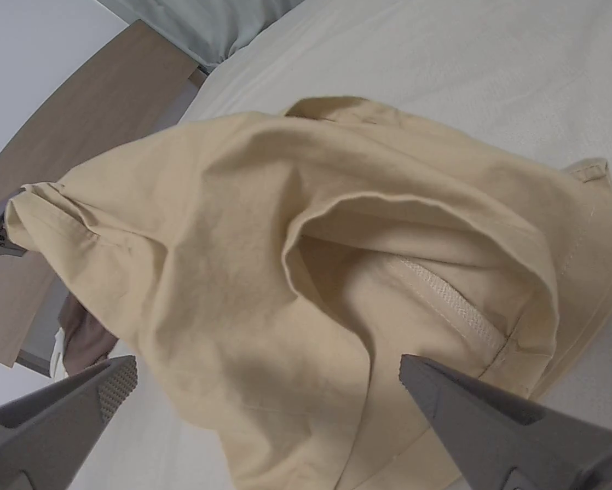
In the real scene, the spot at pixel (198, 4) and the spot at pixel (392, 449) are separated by 147 cm, point to point.
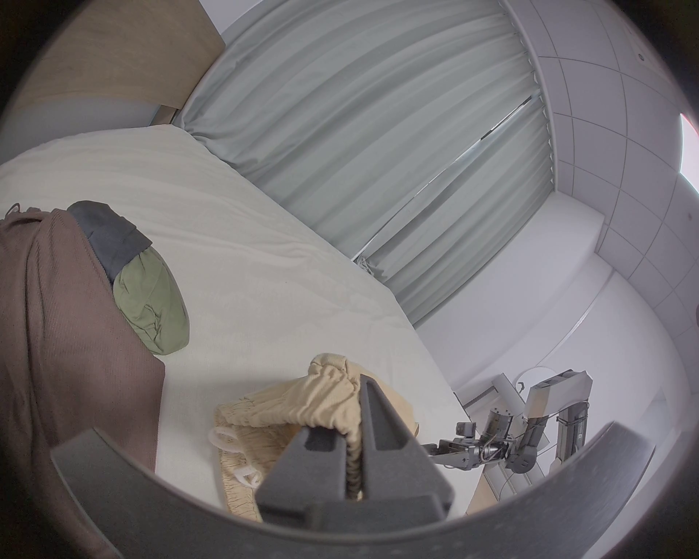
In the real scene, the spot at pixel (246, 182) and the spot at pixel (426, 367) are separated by 136 cm, point to point.
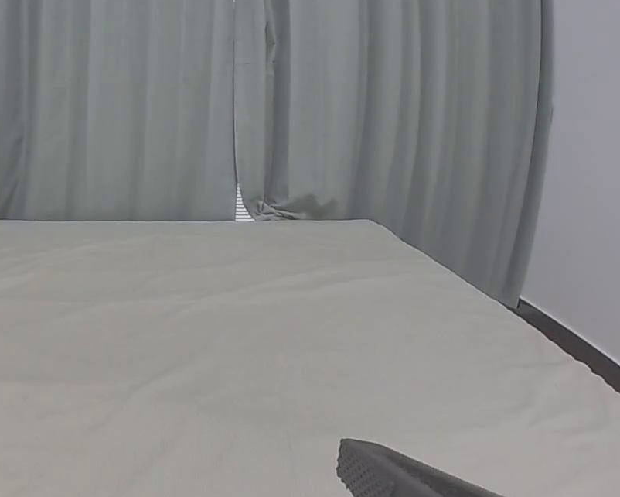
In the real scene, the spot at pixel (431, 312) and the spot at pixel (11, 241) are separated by 115 cm, point to point.
